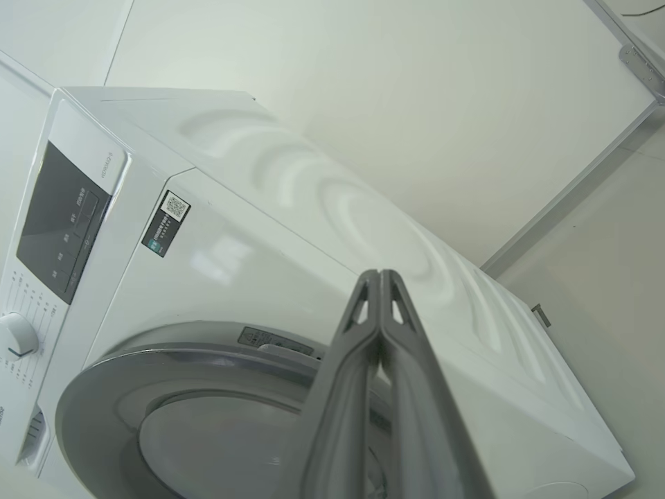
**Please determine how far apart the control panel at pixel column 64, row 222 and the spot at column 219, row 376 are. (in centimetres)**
19.9 cm.

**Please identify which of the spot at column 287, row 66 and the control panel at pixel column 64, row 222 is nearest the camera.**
The control panel at pixel column 64, row 222.

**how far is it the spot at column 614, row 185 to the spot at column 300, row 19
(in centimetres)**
83.2 cm.

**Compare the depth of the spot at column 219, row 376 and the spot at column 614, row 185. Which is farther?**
The spot at column 614, row 185.

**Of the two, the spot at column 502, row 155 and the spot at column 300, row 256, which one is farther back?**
The spot at column 502, row 155.

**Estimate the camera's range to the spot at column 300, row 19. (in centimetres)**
75.8 cm.

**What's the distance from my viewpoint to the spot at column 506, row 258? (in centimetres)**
96.3 cm.

